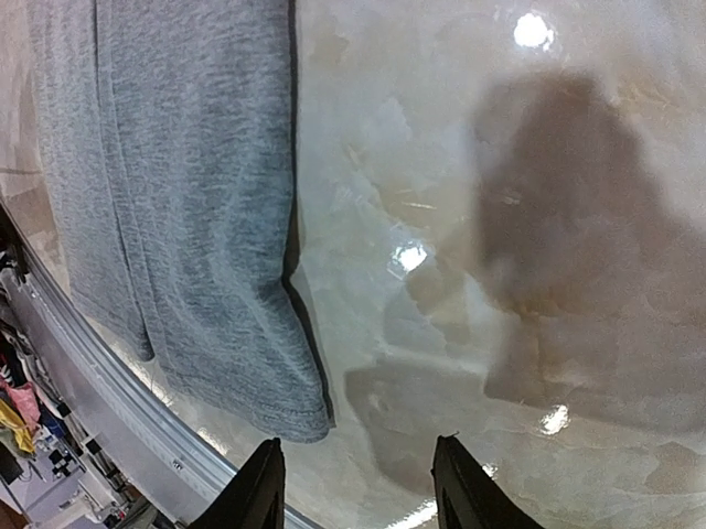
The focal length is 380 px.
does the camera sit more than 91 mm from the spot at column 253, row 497 No.
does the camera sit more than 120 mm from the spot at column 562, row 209 No.
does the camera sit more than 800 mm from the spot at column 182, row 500 No.
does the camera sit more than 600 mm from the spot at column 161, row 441 No.
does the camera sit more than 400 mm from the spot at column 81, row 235 No.
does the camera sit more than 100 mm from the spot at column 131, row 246 Yes.
